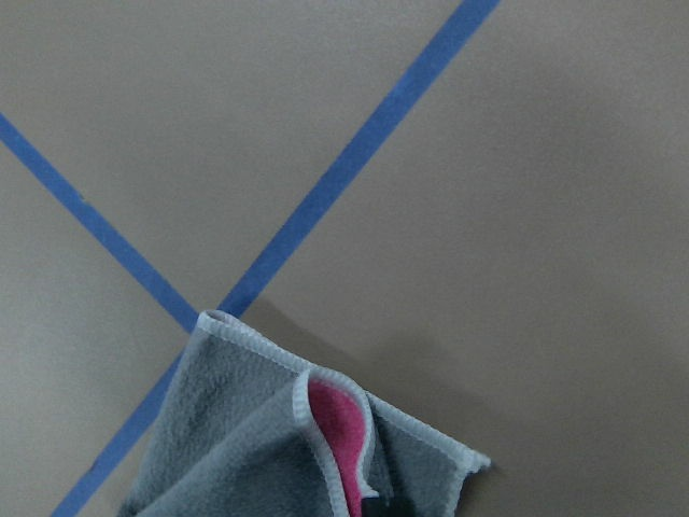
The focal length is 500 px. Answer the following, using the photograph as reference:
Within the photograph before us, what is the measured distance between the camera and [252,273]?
20.0cm

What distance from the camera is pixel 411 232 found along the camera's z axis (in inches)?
7.04

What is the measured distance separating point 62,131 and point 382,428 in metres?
0.19

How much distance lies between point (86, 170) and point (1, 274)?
0.241ft

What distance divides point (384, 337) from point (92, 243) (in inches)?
5.45

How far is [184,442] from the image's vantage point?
0.659 feet

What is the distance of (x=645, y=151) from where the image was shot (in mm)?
155

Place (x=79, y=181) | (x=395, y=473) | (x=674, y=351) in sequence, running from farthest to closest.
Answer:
(x=79, y=181) > (x=395, y=473) > (x=674, y=351)

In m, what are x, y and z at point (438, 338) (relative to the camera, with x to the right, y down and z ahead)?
(0.034, 0.030, 0.179)

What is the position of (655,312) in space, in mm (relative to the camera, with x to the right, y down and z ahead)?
(99, 18, 158)

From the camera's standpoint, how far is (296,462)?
0.591 feet

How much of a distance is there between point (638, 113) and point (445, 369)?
0.344ft

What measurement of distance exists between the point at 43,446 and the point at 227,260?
0.14 m

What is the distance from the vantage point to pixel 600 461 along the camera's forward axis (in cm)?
16.7

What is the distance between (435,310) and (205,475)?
0.10 m

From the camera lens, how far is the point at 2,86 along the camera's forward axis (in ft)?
0.76

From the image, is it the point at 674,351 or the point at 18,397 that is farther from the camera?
the point at 18,397

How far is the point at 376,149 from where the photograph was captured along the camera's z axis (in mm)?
180

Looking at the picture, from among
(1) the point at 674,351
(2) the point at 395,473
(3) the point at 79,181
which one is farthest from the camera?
(3) the point at 79,181

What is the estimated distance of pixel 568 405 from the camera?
16.8cm

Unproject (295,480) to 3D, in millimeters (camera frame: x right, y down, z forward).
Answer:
(-18, 82, 181)

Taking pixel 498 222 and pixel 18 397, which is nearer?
pixel 498 222

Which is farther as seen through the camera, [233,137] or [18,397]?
[18,397]
